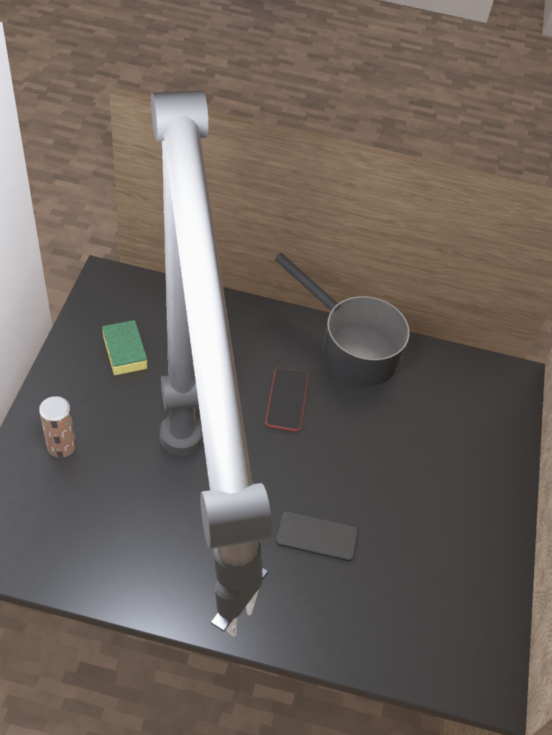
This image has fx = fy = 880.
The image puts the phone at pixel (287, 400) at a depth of 6 feet.
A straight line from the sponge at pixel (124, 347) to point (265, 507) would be 3 feet long.
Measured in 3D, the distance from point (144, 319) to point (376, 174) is 2 feet.
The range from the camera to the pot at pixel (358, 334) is 6 feet.
